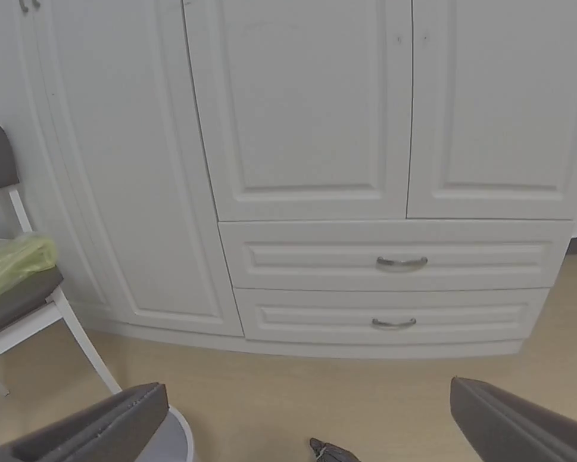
Is the spot at 467,223 nearer than 120 centimeters to the camera or not?
[A] Yes [B] No
A
the depth at the spot at 511,98?
[A] 30 centimeters [B] 21 centimeters [C] 45 centimeters [D] 14 centimeters
C
If I'm looking through this camera, how far away is the spot at 66,213?
[A] 126 centimeters [B] 44 centimeters [C] 74 centimeters
C
Estimate how far the spot at 131,443 lies from the spot at 467,223 in the physical scene.
[A] 32 centimeters [B] 65 centimeters [C] 16 centimeters
B
Which is nearer to us in this shot, the spot at 131,443 or the spot at 346,245?
[A] the spot at 131,443 [B] the spot at 346,245
A
For this image, is the spot at 385,2 less than 20 centimeters away from the camera?
[A] Yes [B] No
B
Distance, the spot at 442,349 to the spot at 385,2?
[A] 81 centimeters [B] 134 centimeters [C] 30 centimeters [D] 50 centimeters
A
